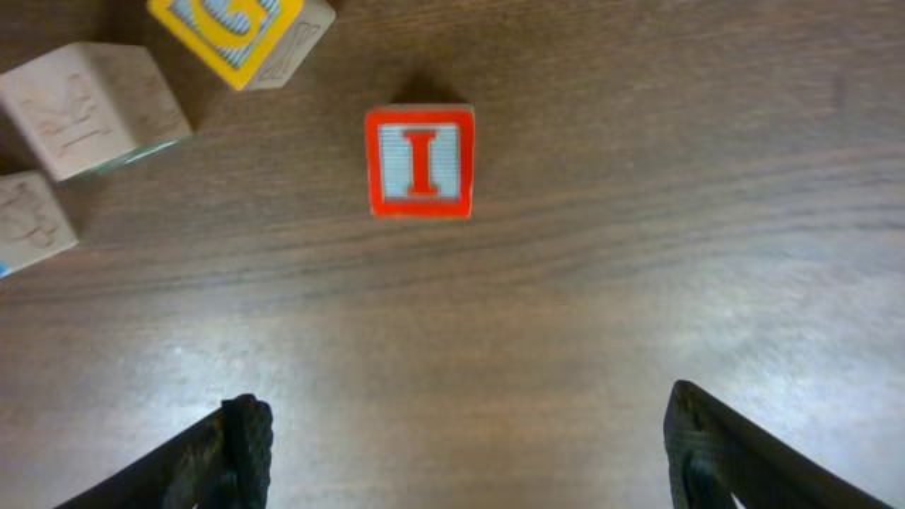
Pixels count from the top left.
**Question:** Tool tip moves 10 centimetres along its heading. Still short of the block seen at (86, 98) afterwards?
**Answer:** No

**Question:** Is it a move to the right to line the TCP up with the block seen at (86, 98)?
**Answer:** No

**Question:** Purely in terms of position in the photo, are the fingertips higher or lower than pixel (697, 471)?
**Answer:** Higher

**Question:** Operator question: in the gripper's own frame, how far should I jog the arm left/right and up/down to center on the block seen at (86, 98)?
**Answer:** Left: 10.1 centimetres, then up: 5.6 centimetres

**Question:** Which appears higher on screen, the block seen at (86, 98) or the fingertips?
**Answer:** The block seen at (86, 98)

